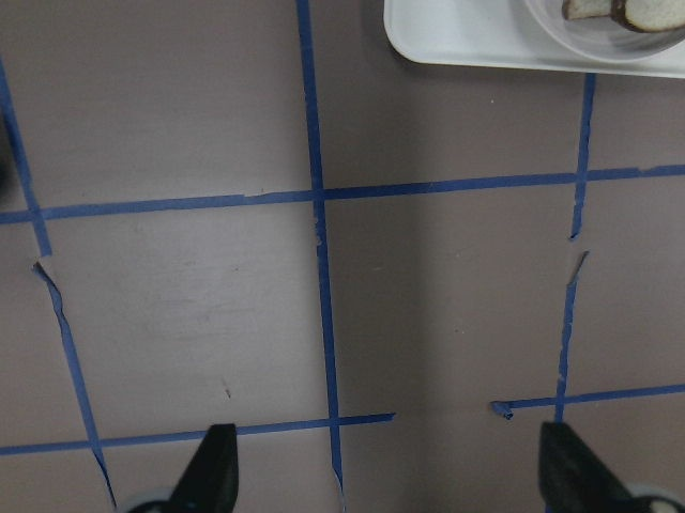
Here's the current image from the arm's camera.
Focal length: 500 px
From the viewpoint of this photo, the surface at (20, 450) is 496mm away.
Of the surface at (141, 118) and the surface at (66, 414), the one in front from the camera's view is the surface at (141, 118).
The distance from the camera to the surface at (654, 399) exceeds that to the surface at (120, 151) by 123mm.
From the viewpoint of this photo, the surface at (505, 391) is 519mm away.
Along the camera's viewing axis, the surface at (416, 429) is 526mm out.
